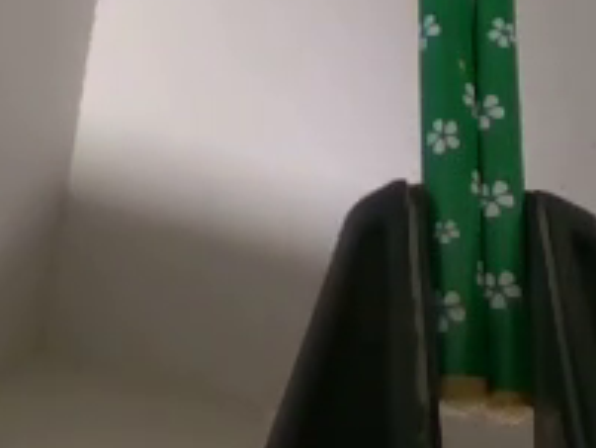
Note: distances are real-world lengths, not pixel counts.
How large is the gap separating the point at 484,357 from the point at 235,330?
0.659 feet

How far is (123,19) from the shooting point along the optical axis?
31.3 cm

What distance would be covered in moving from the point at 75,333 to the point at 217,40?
0.363 feet

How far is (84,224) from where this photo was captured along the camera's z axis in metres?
0.33

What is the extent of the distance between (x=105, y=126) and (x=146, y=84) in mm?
20

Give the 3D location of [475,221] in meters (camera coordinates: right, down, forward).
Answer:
(0.027, 0.000, 0.146)

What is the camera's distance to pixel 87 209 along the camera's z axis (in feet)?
1.08

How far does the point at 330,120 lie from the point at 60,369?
12.1cm

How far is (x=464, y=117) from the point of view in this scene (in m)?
0.15

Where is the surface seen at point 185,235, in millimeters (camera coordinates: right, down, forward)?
(-36, 4, 325)

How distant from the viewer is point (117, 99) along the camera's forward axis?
1.051 feet

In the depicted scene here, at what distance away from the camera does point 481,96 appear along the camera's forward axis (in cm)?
15.6

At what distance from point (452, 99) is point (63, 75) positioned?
182mm

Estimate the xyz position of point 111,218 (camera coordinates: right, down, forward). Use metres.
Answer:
(-0.061, -0.002, 0.330)

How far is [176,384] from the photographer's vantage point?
333 millimetres

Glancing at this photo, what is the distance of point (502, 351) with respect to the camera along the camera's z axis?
0.13 meters

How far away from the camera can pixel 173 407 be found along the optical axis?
12.62 inches
